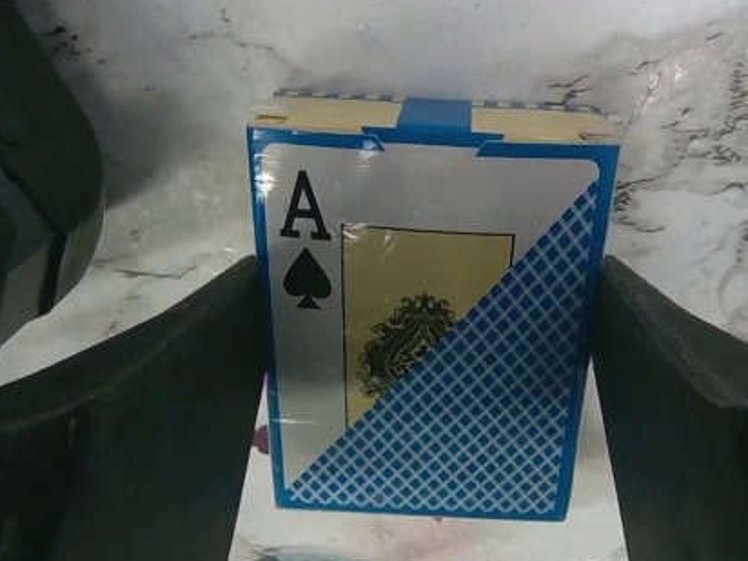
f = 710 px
**what length is the blue-backed card deck at [431, 231]
Answer in cm. Return JSON.**
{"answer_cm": 8.5}

